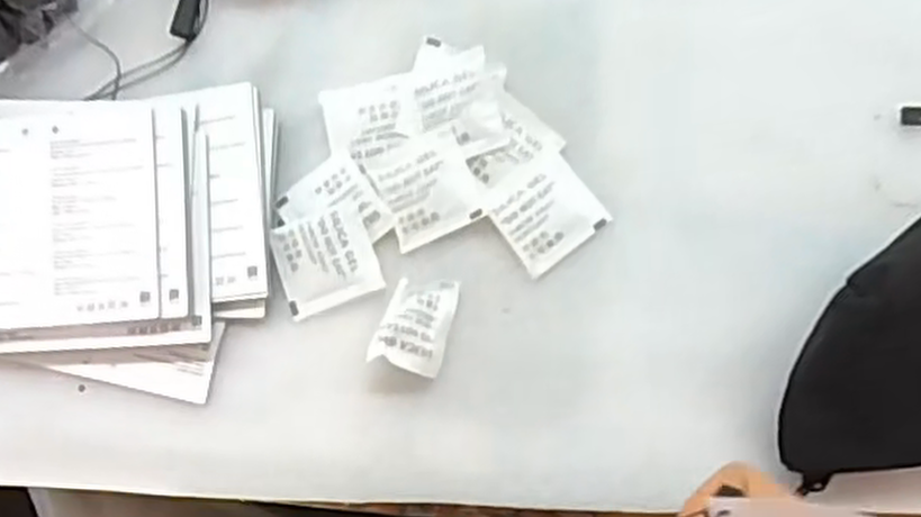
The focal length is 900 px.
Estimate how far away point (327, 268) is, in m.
0.377
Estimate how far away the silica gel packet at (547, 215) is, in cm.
37.4
